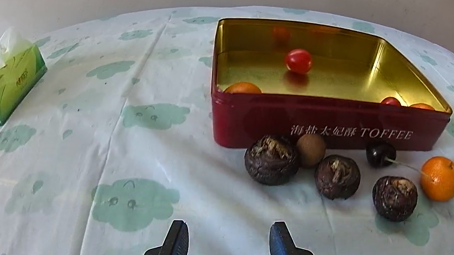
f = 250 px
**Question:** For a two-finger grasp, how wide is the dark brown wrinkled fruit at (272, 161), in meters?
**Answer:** I'd estimate 0.037 meters.

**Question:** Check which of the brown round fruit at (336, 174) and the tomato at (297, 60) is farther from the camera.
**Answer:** I think the tomato.

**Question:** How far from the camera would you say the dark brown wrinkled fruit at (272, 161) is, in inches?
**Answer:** 6.5 inches.

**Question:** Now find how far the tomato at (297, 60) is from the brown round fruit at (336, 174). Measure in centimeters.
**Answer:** That's roughly 16.5 centimeters.

